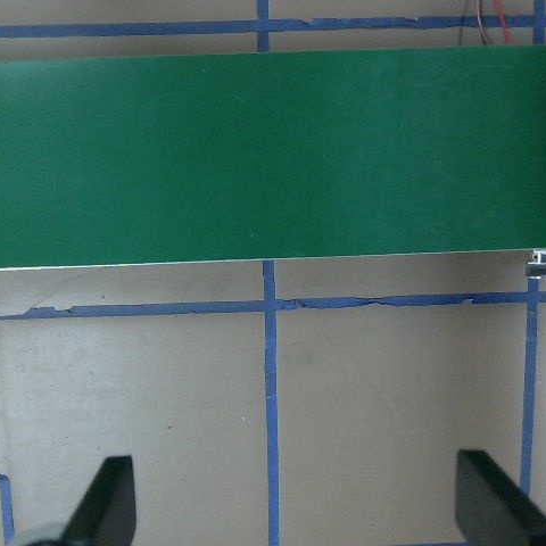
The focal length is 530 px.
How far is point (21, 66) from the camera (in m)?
0.382
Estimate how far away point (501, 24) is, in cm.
45.1
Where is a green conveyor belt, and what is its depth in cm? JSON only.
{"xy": [142, 159], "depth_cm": 39.0}
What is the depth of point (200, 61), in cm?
38.4
